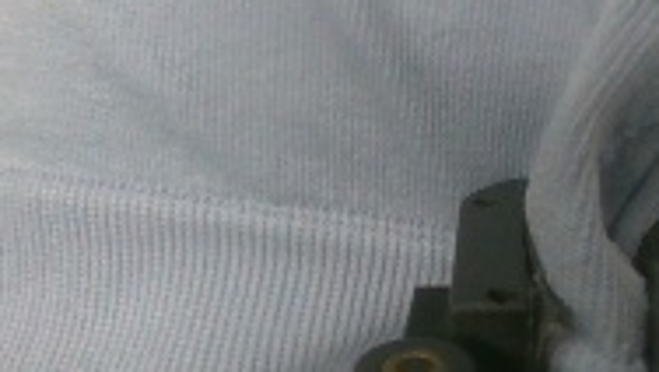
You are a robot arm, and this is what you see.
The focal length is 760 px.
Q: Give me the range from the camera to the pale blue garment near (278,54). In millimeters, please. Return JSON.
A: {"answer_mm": 145}
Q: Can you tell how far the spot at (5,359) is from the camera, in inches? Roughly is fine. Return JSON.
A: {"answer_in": 6}
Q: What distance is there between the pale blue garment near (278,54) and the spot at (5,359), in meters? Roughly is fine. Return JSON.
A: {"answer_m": 0.07}
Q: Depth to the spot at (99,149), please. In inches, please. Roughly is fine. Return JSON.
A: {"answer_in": 6}
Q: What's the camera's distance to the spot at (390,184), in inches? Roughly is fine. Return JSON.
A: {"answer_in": 5}
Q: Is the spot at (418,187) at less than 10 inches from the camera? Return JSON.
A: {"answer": true}
